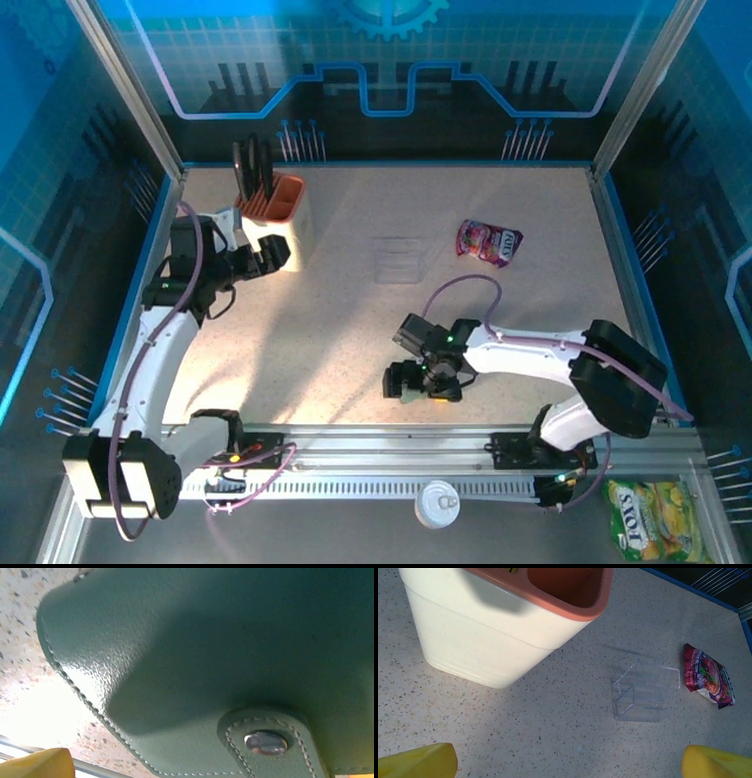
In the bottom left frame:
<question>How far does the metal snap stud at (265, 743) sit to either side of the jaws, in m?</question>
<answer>Right by 0.013 metres.</answer>
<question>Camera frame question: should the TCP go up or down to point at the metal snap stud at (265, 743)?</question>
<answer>Up.</answer>
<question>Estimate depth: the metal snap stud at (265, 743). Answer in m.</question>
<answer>Approx. 0.067 metres.</answer>
